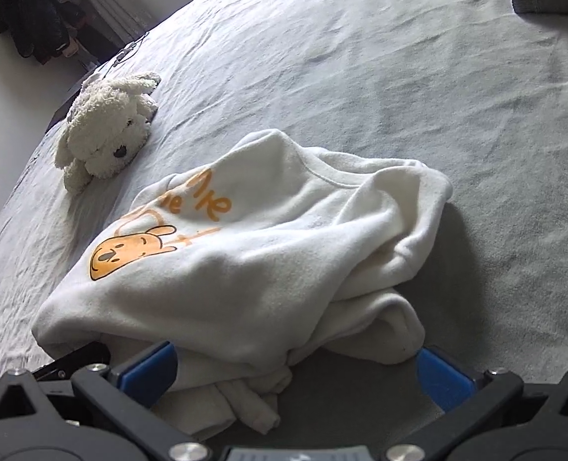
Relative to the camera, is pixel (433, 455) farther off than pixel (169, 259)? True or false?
false
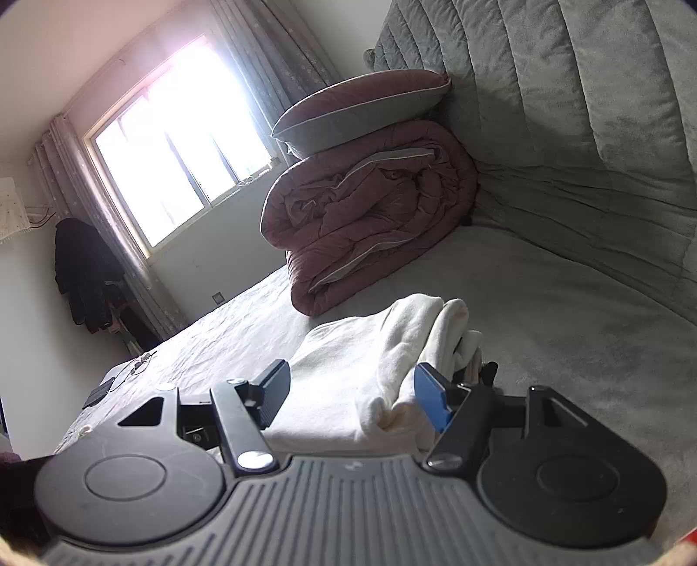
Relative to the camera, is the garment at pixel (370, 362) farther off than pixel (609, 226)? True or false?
false
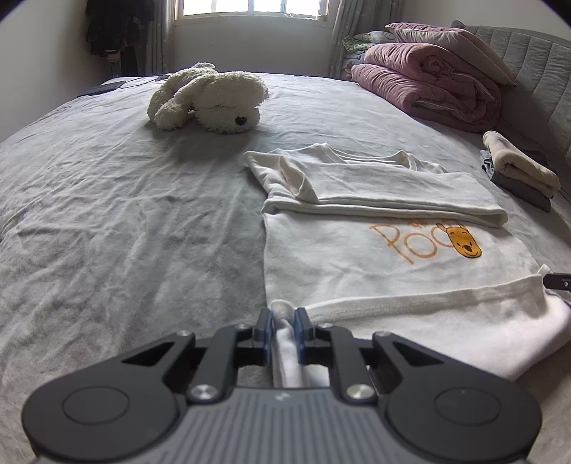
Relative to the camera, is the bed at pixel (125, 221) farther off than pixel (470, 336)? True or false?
true
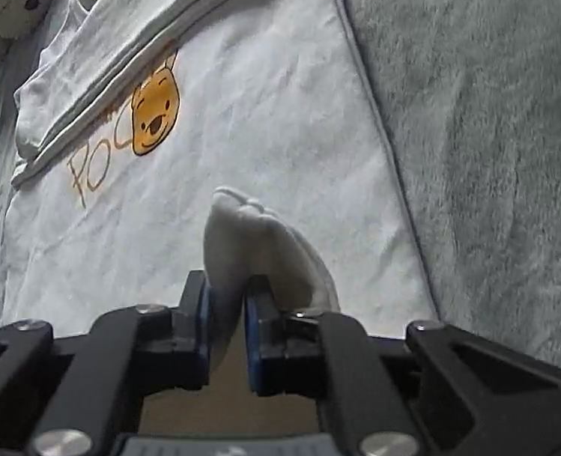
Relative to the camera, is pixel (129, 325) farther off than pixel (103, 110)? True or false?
false
